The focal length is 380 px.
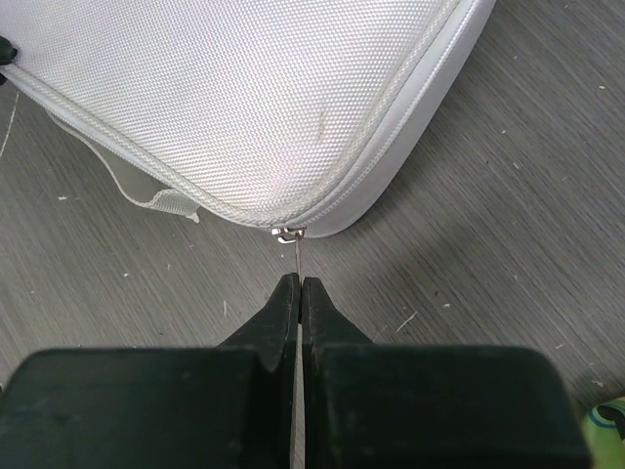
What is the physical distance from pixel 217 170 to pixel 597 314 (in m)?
0.213

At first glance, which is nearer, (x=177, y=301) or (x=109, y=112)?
(x=109, y=112)

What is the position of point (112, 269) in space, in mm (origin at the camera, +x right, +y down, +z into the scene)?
(-136, 21, 267)

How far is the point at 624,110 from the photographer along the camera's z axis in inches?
8.41

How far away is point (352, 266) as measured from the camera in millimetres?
235

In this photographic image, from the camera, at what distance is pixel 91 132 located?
0.165 m

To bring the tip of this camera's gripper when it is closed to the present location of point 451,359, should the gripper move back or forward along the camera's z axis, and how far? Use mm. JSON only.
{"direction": "back", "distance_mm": 115}

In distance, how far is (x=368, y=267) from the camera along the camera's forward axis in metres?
0.233

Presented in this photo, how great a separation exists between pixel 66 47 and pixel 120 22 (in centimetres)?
2.9

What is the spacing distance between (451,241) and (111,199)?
0.758 feet

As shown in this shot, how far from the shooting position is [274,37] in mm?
152

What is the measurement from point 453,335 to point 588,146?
5.20 inches

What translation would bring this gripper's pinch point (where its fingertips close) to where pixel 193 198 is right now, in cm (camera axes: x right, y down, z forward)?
(-4.4, -3.4, 0.6)

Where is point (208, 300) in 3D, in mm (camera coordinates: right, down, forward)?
(-65, 40, 251)

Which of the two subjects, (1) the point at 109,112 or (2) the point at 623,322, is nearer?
(1) the point at 109,112

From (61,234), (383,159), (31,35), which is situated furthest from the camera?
(61,234)

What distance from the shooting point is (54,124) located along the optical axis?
287 mm

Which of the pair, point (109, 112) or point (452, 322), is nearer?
point (109, 112)

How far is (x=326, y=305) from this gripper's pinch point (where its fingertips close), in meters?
0.040

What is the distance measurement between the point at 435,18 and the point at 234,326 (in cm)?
19.8

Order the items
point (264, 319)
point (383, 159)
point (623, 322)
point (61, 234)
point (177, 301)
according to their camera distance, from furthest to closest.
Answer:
point (61, 234) > point (177, 301) > point (623, 322) > point (383, 159) > point (264, 319)

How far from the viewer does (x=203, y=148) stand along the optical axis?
6.06 inches

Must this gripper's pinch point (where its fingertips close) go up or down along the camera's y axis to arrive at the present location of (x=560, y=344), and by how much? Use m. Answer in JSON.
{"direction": "down", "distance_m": 0.040}

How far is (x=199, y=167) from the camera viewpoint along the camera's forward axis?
15.4 centimetres

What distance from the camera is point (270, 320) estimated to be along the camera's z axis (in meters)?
0.097

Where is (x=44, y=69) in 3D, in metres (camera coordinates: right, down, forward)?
(-0.122, -0.078, 0.176)

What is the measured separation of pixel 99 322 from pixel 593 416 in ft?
0.978
